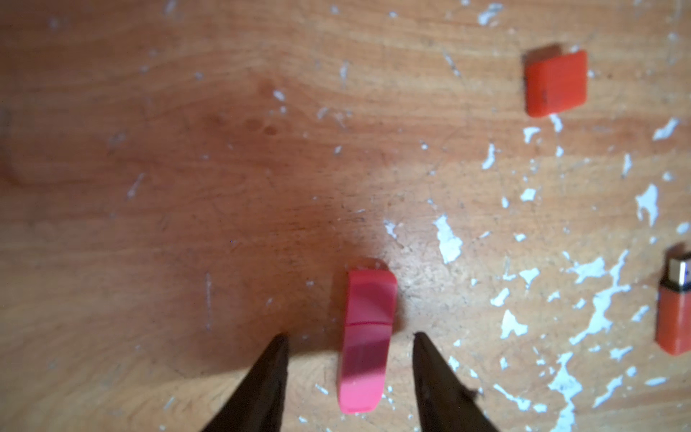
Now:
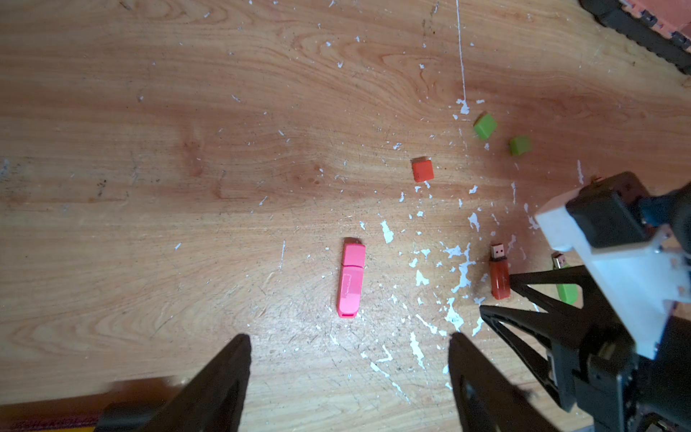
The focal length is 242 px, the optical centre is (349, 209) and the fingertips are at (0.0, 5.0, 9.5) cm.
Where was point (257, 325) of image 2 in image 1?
[180, 425]
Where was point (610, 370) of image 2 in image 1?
out of view
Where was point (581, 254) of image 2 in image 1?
out of view
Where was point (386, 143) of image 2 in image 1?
[461, 7]
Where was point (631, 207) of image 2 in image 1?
out of view
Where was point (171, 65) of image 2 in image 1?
out of view
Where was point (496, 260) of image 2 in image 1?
[682, 288]
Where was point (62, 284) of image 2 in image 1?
out of view
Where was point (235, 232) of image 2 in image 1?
[85, 263]
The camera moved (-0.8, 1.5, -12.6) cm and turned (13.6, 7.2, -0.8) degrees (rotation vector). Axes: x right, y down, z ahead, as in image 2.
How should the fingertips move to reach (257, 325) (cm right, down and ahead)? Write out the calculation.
Match in image 1: (180, 425)
Lens distortion: small
Without the rotation = (180, 425) rotated by (-13.6, -7.2, 0.8) degrees = (53, 600)
Shift in y = 600 - 325 = 275 px
Pixels from centre = 600 - 209 = 391 px
Depth = (focal length * move down - pixels from centre * move ahead) / shift = (242 * 1.5 - 391 * (-12.6)) / 275 = (363 - (-4926.6)) / 275 = 5289.6 / 275 = 19.2 cm
Right of the camera ~ -7.3 cm
Down from the camera ~ 8.7 cm
From the fingertips = (right, down, depth) - fingertips = (-7.3, 8.7, 19.2) - (0.0, 5.0, 9.5) = (-7.3, 3.7, 9.7) cm
Between the fingers? no
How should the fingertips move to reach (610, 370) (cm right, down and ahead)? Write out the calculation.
Match in image 1: out of view, so can't triangulate
Depth ~ 15.5 cm
Right of the camera ~ 16.8 cm
Down from the camera ~ 9.7 cm
From the fingertips = (right, down, depth) - fingertips = (16.8, 9.7, 15.5) - (0.0, 5.0, 9.5) = (16.8, 4.7, 6.0) cm
Between the fingers? no
